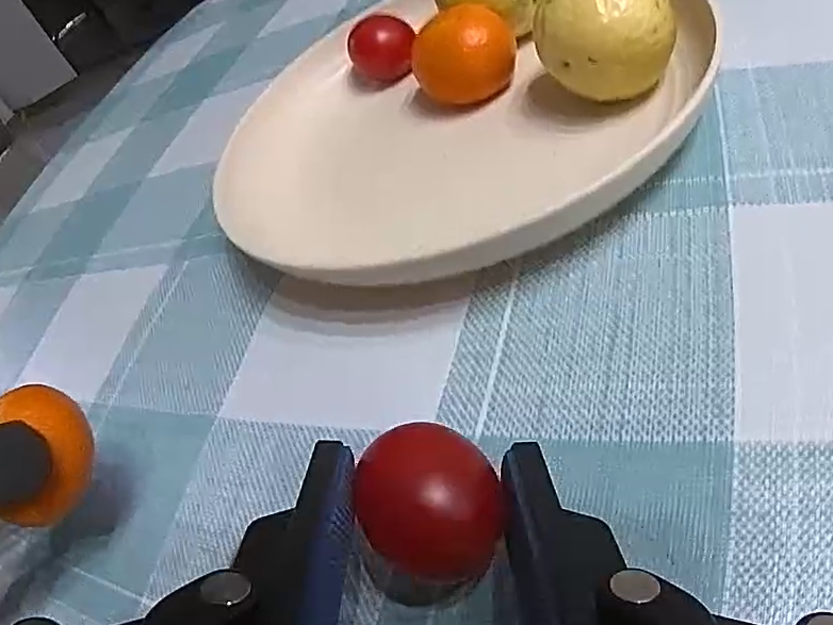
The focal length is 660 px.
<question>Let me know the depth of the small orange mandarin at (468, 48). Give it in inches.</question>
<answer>9.7 inches</answer>
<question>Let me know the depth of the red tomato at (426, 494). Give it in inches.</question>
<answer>4.5 inches</answer>
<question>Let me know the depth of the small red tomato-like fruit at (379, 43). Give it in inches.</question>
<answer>11.6 inches</answer>
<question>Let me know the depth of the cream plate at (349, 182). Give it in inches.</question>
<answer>10.5 inches</answer>
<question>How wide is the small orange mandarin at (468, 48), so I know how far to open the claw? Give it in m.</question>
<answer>0.043 metres</answer>
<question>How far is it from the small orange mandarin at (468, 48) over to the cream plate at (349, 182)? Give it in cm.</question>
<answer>7.3 centimetres</answer>
